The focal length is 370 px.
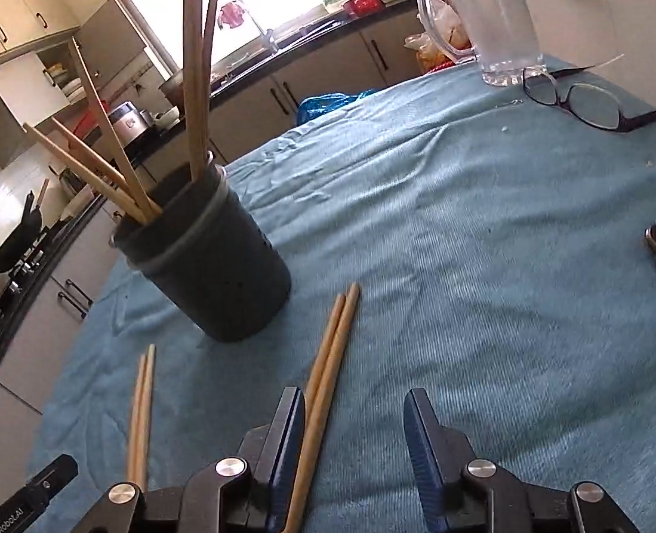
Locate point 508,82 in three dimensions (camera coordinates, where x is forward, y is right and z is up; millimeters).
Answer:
(333, 194, 210)

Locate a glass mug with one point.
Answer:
[496, 28]

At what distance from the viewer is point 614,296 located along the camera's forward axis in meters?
0.13

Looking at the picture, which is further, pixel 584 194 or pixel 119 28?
pixel 119 28

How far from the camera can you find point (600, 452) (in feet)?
0.29

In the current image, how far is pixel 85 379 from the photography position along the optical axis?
0.32 m

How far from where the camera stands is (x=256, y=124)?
1401 millimetres

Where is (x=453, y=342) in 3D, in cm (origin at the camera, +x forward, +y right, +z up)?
(15.6, 5.7, -3.4)

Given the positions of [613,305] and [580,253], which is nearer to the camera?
[613,305]

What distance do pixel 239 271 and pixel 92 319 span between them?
0.35 m

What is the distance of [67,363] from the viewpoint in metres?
0.38

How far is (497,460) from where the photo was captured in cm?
10.9

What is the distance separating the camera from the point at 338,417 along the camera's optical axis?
15.8 centimetres

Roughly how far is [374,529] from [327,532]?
0.067 ft

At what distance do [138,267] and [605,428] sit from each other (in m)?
0.24

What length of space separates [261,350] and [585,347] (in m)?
0.17

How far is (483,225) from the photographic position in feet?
0.65

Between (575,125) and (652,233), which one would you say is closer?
(652,233)
